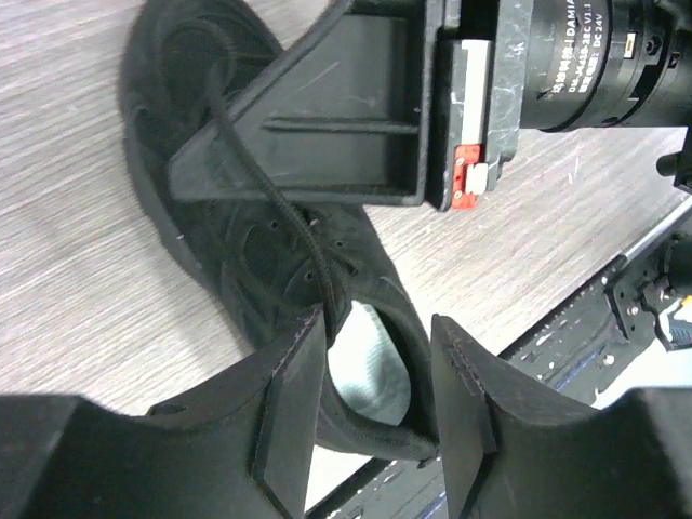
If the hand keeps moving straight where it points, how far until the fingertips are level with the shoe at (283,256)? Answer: ~6.0 centimetres
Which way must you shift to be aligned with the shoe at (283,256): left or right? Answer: left
